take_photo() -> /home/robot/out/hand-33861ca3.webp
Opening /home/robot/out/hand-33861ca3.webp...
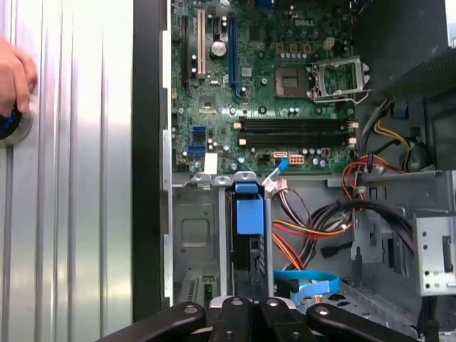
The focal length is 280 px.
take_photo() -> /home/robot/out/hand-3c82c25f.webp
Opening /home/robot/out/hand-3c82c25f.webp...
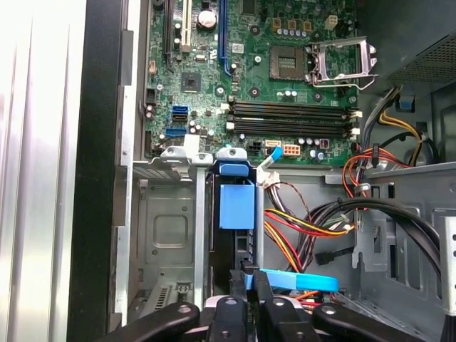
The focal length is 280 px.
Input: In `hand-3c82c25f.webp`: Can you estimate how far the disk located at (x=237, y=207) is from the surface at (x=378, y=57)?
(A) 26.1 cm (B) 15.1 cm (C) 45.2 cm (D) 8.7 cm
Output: A
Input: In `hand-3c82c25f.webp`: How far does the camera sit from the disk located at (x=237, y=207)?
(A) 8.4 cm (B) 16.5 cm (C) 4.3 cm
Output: B
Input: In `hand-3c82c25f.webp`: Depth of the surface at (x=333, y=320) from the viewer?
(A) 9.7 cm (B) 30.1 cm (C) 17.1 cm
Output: A
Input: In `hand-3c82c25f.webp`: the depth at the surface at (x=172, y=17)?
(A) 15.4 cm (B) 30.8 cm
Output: B
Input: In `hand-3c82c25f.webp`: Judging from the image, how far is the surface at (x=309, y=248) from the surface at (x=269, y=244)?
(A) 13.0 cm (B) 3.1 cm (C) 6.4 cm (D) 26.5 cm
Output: C
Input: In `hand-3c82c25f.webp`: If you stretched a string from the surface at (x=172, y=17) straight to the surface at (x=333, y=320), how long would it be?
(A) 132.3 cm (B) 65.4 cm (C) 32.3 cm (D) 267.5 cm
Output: C
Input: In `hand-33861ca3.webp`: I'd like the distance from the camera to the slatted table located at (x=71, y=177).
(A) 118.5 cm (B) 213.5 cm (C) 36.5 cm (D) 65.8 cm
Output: C
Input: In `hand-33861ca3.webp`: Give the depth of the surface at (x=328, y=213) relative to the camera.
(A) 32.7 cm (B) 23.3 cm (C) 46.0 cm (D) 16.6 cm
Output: A
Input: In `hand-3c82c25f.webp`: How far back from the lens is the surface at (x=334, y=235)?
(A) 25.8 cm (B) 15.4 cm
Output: A
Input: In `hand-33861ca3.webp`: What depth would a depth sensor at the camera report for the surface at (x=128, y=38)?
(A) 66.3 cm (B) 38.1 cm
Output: B
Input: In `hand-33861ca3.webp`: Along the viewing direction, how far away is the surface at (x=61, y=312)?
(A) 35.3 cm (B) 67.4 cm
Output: A
